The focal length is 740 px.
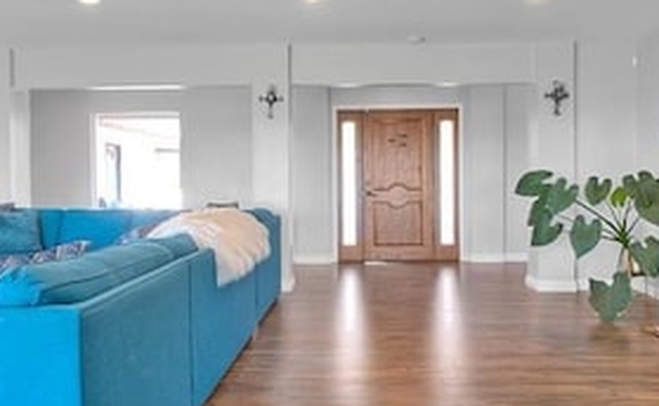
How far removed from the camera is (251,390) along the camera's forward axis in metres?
3.65

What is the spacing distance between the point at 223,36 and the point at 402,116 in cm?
359

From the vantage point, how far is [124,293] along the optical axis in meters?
2.20

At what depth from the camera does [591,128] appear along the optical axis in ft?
22.4

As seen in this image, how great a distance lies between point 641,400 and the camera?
344cm

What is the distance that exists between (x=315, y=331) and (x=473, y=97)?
5.07m

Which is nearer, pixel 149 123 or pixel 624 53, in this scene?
pixel 624 53

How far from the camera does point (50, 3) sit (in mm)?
5313

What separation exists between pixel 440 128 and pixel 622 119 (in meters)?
2.98

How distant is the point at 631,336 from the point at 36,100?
7.15m

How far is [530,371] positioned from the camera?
3.98 meters

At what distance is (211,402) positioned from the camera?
344 centimetres

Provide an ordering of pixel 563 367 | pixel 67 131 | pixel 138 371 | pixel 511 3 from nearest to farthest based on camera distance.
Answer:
pixel 138 371 → pixel 563 367 → pixel 511 3 → pixel 67 131

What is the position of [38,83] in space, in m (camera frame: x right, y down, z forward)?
(-2.75, -1.13, 7.06)

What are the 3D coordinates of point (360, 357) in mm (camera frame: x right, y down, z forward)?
(182, 911, 4334)

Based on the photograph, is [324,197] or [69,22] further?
[324,197]

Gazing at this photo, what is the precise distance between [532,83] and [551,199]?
1.88m

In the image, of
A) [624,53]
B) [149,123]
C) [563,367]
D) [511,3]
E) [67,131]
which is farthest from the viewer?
[149,123]

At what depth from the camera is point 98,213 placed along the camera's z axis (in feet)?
19.0

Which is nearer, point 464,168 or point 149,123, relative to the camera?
point 464,168

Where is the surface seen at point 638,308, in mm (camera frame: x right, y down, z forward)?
(2486, 847, 5930)

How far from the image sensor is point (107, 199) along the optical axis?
9.38 meters

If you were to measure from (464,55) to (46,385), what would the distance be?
5.72 metres
